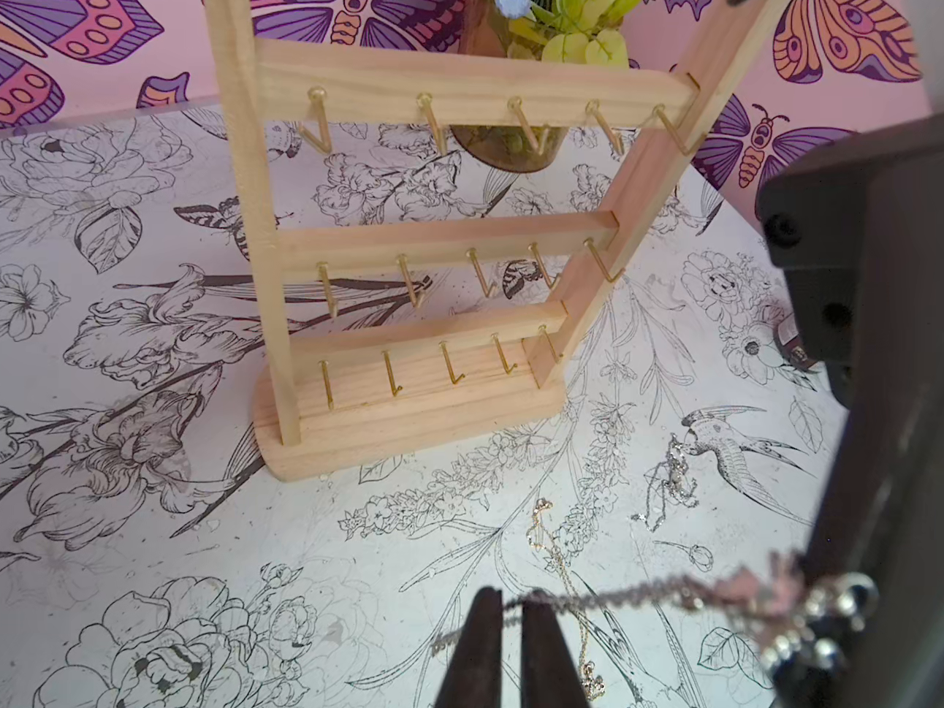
Query: How much reach is still needed along the approach axis to get level with the light wooden ladder-like rack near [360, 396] (centimeters)? Use a full sentence.
Result: The approach depth from the fingertips to the light wooden ladder-like rack is about 20.4 centimeters.
Query: In the photo, does the light wooden ladder-like rack appear to the left of the hand?
Result: Yes
